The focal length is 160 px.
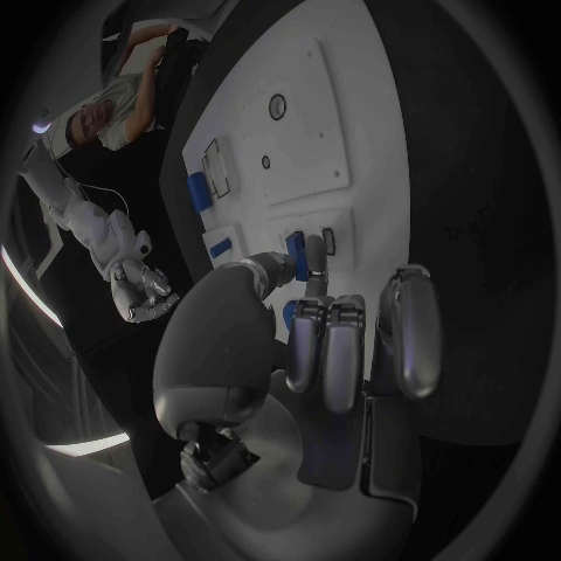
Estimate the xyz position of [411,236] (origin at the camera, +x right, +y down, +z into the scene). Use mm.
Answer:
(111, -31, 108)

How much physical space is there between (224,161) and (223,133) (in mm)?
42

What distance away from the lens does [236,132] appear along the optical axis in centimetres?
17.2

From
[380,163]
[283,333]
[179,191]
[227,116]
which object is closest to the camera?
[380,163]

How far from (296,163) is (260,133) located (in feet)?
0.18

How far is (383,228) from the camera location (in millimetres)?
121

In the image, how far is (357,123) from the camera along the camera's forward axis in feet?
0.32

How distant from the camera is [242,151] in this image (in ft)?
0.59

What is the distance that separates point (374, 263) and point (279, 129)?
5.56 inches

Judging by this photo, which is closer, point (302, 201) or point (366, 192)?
point (366, 192)

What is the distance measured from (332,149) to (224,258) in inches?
10.13

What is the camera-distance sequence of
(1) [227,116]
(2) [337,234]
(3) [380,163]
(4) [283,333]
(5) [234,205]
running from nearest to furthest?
1. (3) [380,163]
2. (2) [337,234]
3. (1) [227,116]
4. (5) [234,205]
5. (4) [283,333]

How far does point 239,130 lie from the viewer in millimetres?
168

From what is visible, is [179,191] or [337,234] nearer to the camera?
[337,234]

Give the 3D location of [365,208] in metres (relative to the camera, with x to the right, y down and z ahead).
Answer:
(0.073, -0.052, 0.125)

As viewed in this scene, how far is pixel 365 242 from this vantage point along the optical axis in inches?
5.43

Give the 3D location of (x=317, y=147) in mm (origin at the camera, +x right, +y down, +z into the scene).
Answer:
(30, -94, 119)

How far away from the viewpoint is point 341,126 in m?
0.10

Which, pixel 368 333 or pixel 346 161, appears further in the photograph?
pixel 368 333

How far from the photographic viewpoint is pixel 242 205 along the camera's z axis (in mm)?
227

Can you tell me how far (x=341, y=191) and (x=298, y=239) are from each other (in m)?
0.06

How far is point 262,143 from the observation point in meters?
0.15
